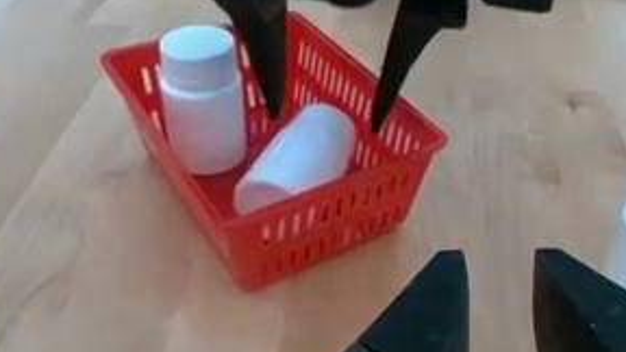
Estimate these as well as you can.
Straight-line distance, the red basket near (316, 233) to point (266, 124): 4 inches.
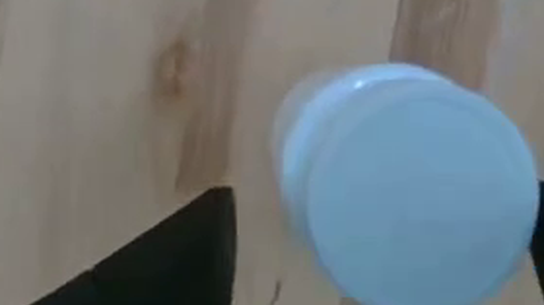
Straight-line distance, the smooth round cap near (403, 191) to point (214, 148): 3 inches.
